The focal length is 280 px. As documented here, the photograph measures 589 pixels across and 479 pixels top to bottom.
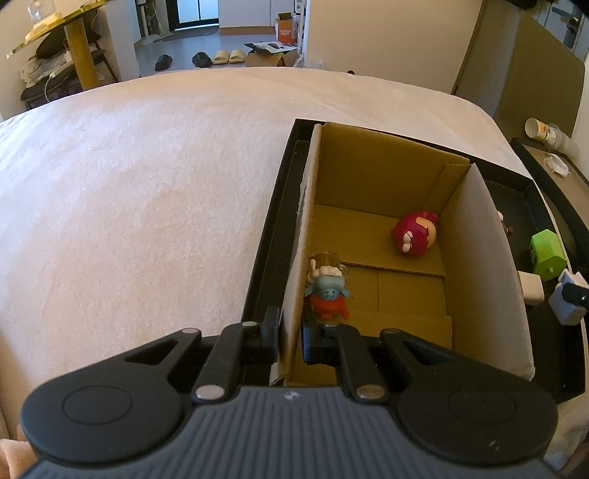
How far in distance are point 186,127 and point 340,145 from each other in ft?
0.87

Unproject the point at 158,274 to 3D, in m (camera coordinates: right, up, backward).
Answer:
(-0.123, -0.025, -0.232)

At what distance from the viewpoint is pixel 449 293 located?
0.710ft

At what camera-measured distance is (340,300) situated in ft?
0.65

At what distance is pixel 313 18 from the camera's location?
100.3cm

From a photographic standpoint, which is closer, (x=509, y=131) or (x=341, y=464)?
(x=341, y=464)

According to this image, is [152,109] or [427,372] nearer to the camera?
[427,372]

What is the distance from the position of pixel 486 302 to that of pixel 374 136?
15.5cm

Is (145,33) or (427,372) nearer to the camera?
(427,372)

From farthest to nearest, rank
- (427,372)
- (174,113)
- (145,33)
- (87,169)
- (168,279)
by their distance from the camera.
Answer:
(145,33), (174,113), (87,169), (168,279), (427,372)

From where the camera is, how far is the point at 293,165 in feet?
1.04

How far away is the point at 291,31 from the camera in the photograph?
1489mm

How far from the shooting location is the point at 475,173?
191 mm

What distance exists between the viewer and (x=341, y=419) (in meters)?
0.05

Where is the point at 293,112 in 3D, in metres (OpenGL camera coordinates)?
(0.004, 0.212, -0.392)

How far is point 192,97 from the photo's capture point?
1.372 feet

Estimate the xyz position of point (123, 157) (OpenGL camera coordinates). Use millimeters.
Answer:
(-243, 131, -328)

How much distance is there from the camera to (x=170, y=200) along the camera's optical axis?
0.28 m

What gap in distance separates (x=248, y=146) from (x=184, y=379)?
1.044 feet

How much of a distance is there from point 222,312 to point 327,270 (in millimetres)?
92

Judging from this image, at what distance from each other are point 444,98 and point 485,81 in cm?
92.0

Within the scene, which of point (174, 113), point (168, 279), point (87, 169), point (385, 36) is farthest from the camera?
point (385, 36)

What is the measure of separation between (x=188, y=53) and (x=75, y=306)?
2215mm
